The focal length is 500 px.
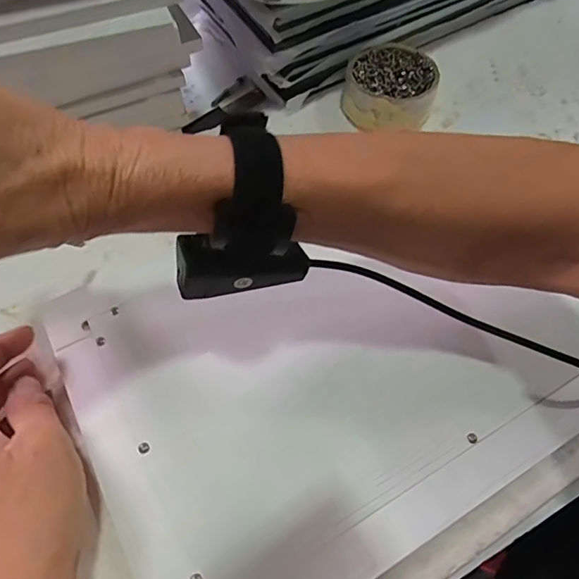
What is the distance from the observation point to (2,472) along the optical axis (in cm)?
24.7

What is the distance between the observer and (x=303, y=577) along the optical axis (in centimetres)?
29.0

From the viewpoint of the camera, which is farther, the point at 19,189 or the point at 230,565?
the point at 230,565

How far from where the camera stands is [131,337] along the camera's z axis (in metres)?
0.350

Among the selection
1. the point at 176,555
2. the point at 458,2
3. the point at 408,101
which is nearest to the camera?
the point at 176,555

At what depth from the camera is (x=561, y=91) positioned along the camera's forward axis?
49.9cm

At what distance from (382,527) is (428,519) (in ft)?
0.092

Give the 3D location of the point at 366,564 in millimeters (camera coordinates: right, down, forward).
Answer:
(44, 158, 295)

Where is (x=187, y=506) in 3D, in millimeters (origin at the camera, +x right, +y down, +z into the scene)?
(-60, 127, 301)

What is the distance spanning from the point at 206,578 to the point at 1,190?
0.753 ft

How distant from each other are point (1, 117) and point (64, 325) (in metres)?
0.208

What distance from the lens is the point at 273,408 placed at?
0.326 meters

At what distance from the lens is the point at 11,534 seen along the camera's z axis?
23.9 cm

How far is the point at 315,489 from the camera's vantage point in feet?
1.013

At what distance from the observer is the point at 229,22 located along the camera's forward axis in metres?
0.484

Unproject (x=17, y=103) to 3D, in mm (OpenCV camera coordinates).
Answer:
(-99, -68, 180)

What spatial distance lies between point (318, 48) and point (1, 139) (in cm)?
36.7

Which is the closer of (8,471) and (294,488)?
(8,471)

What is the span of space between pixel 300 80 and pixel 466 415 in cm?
33.7

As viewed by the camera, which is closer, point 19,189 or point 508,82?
point 19,189

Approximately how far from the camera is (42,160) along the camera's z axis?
179 mm

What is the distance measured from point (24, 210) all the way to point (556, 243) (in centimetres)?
23.2

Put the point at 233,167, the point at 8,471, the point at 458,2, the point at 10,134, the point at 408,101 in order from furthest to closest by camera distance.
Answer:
1. the point at 458,2
2. the point at 408,101
3. the point at 8,471
4. the point at 233,167
5. the point at 10,134
